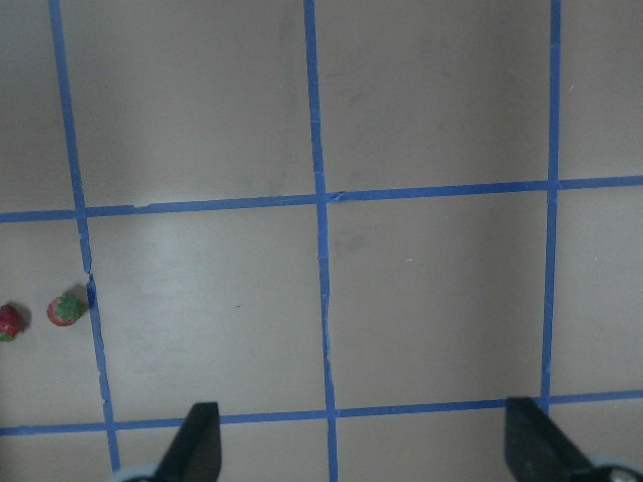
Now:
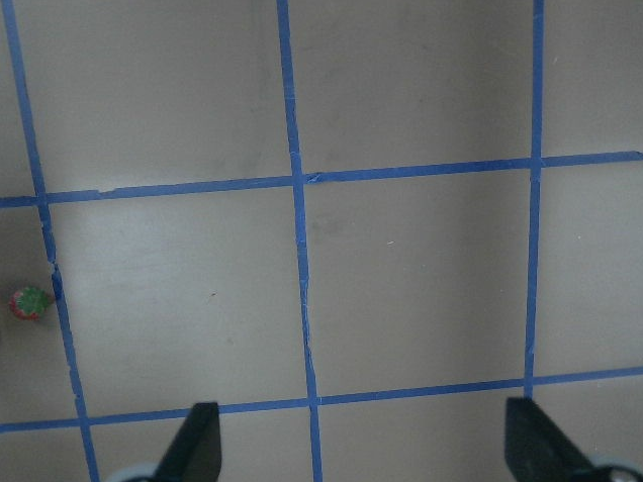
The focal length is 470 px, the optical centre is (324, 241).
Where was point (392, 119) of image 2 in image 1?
[413, 142]
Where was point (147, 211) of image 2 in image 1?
[178, 226]
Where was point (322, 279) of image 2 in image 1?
[342, 294]
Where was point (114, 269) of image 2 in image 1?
[145, 280]
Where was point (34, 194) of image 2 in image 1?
[74, 208]
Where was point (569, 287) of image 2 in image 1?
[586, 307]
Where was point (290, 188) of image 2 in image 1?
[314, 206]
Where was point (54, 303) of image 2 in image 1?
[87, 311]
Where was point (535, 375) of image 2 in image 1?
[551, 394]
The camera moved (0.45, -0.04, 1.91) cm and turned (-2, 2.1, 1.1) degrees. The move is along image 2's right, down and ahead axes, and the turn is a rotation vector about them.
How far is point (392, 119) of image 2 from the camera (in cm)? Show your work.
Same point in image 1: (413, 142)
Lens distortion: small
Without the rotation = (413, 142) rotated by (2, -2.1, -1.1) degrees = (394, 124)
Shift in y = 124 - 119 = 5 px, too small to triangulate
Estimated depth ~ 44.6 cm
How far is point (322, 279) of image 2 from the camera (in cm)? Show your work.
Same point in image 1: (342, 294)
Lens distortion: small
Without the rotation = (342, 294) rotated by (2, -2.1, -1.1) degrees = (326, 277)
Shift in x = 326 - 322 = 4 px, too small to triangulate
Estimated depth ~ 47.7 cm
